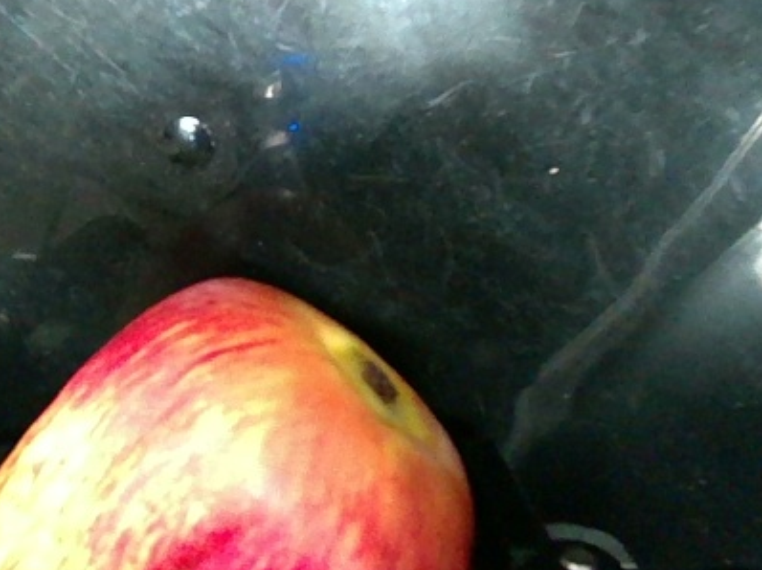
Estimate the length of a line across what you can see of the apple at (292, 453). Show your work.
Real size ≈ 7.0 cm
Endpoints: (10, 453), (458, 453)
Apparent size = 458 - 10 = 448 px
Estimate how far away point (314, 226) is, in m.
0.138
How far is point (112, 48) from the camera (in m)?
0.133
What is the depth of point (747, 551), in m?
0.148
